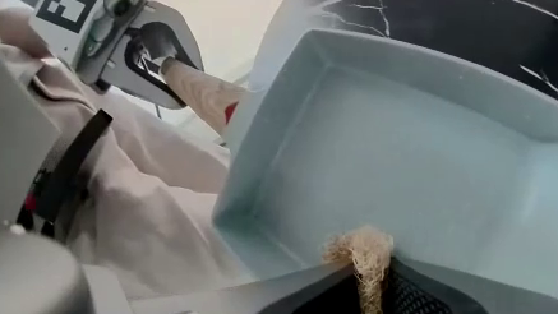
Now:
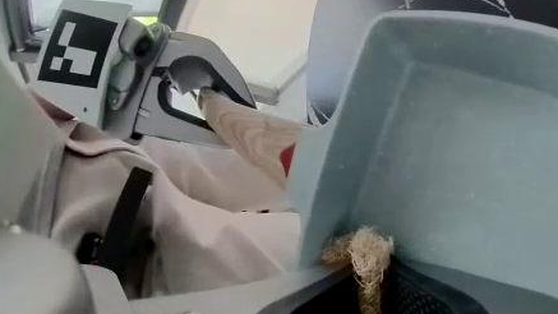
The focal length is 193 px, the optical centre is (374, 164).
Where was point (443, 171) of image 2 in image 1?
[326, 132]
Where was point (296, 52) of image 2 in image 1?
[251, 54]
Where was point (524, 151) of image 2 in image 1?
[376, 120]
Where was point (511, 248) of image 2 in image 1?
[365, 183]
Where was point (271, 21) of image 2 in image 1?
[234, 17]
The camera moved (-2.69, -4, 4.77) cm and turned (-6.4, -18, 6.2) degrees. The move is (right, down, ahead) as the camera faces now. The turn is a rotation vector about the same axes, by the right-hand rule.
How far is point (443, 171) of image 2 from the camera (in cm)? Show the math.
Match in image 1: (326, 132)
Lens distortion: small
Corrected for the turn = (326, 132) rotated by (6.4, 18, -6.2) degrees = (383, 113)
Parallax in x = 383 − 443 = -60 px
Pixels from centre = 383 − 374 = 9 px
Depth = (focal length × move right − pixels from centre × move ahead) / parallax = (193 × (-2.69) − 9 × 4.77) / (-60) = (-519.17 − 42.93) / (-60) = -562.1 / (-60) = 9.4 cm
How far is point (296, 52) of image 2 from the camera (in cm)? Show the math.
Match in image 1: (251, 54)
Lens distortion: too large to triangulate
Depth ≈ 97.6 cm
